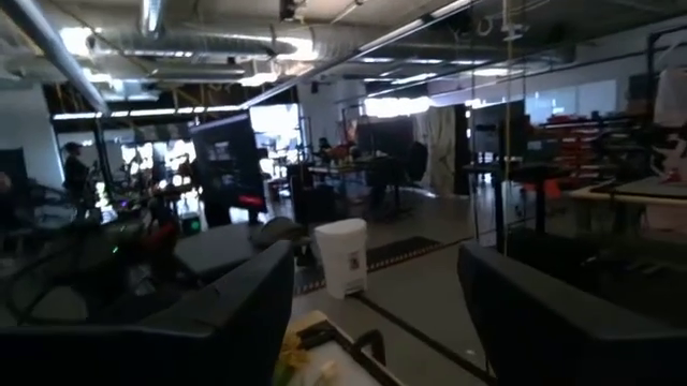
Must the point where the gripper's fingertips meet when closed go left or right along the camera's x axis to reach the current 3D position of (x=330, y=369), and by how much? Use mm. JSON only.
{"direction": "left", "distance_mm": 48}

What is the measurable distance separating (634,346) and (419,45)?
541.0 cm

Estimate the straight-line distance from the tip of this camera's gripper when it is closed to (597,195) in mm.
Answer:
2688

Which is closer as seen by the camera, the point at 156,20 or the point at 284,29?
the point at 156,20

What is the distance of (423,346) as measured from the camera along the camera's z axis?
226.1cm

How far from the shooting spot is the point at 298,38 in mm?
4450

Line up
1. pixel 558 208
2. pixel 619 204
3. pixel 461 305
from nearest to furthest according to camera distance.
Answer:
pixel 619 204, pixel 461 305, pixel 558 208

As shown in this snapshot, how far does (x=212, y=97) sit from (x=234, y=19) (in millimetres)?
1225

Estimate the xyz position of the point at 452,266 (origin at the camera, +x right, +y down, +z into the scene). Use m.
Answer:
(1.047, 0.710, 3.463)

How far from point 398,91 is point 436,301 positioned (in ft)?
11.509

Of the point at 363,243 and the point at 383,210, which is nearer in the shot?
the point at 363,243

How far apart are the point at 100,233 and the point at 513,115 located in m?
2.648

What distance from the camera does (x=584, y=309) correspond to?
0.064m

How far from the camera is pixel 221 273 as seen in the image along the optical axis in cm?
121.2

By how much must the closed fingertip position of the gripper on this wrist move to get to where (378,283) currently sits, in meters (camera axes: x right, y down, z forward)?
(0.283, 0.800, 3.116)

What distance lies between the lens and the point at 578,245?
7.329 feet

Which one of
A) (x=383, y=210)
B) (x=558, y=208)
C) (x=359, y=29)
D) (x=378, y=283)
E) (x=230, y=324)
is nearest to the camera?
(x=230, y=324)

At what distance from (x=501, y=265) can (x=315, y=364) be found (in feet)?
2.846

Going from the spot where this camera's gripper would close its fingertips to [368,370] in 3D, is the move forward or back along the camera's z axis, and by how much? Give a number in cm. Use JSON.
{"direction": "forward", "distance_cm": 70.3}

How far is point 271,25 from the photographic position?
4.322 meters

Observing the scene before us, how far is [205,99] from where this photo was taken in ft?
16.226

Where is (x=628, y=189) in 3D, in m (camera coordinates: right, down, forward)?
(1.863, -0.035, 2.298)

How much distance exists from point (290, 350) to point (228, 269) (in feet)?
1.575

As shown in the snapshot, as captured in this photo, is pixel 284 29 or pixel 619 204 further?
pixel 284 29

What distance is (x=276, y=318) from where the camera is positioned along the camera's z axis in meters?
0.088

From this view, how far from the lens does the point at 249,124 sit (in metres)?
1.219

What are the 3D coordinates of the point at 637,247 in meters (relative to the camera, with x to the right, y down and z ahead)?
(2.043, 0.370, 2.446)
